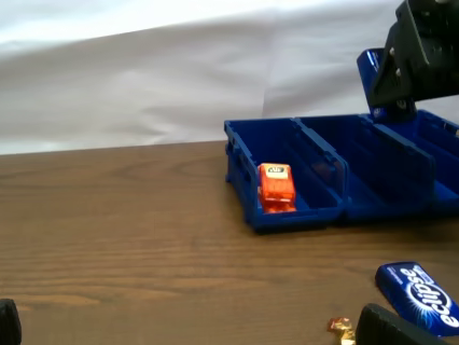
[INFO] fingertip-to-orange candy lateral offset (cm; positive means right): 9.1
[INFO] the orange candy along-axis offset from the jaw tips (cm): 29.9
